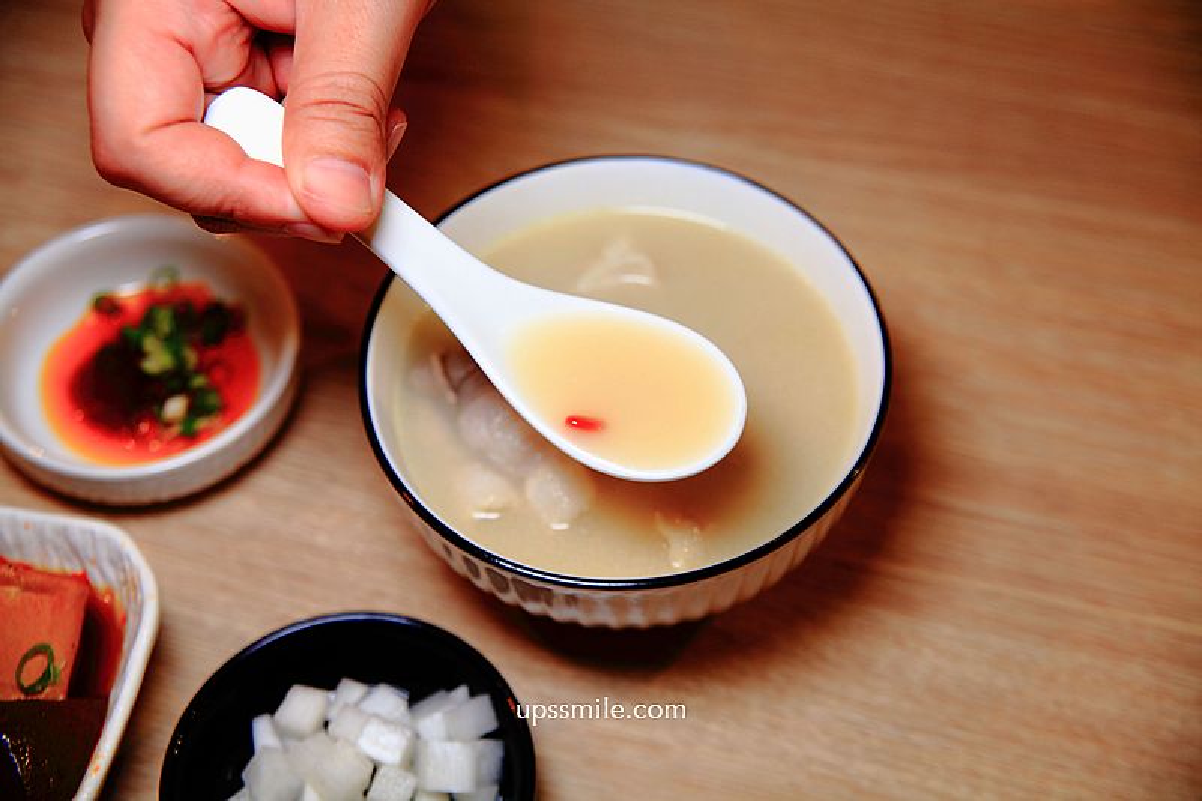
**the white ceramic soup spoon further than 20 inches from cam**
No

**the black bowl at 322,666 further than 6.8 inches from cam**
Yes

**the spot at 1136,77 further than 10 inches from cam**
Yes

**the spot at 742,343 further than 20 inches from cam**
No

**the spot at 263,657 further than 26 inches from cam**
No

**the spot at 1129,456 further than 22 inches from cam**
No

